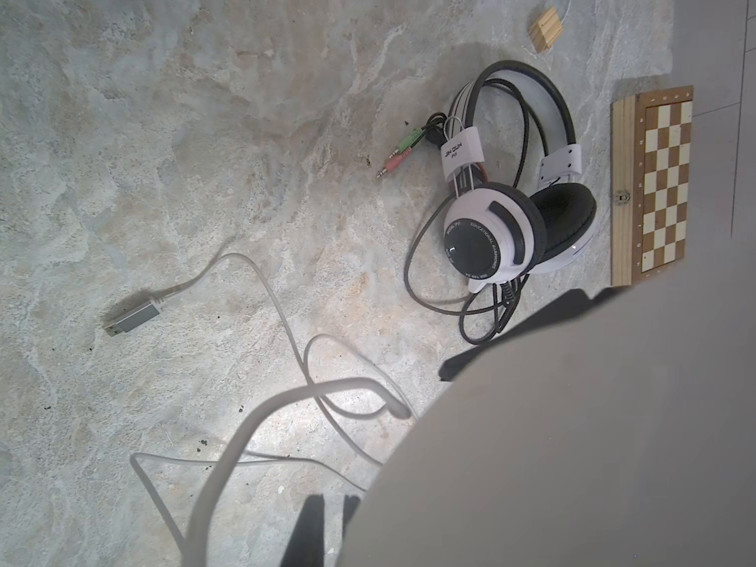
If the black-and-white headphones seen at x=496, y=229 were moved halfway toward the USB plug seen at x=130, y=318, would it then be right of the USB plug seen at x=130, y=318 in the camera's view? yes
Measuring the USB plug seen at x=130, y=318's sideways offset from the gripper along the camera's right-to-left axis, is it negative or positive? positive
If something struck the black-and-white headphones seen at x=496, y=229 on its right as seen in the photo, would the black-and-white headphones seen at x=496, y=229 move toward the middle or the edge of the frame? the middle
